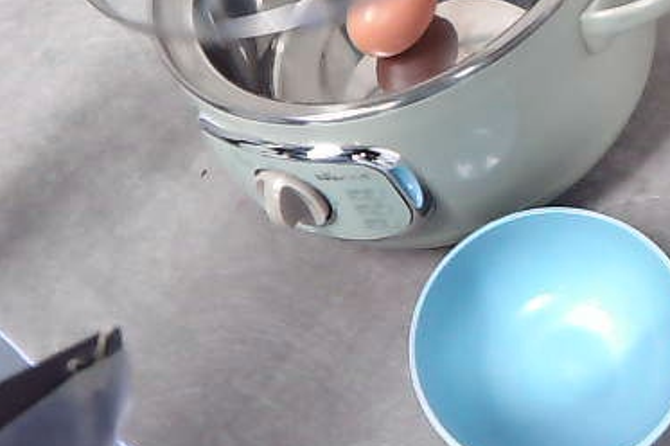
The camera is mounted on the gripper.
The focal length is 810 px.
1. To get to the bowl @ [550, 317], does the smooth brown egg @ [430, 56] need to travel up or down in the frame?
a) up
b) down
b)
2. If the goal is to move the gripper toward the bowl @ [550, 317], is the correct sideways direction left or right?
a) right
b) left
a)
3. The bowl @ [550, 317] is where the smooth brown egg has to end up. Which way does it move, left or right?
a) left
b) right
b)
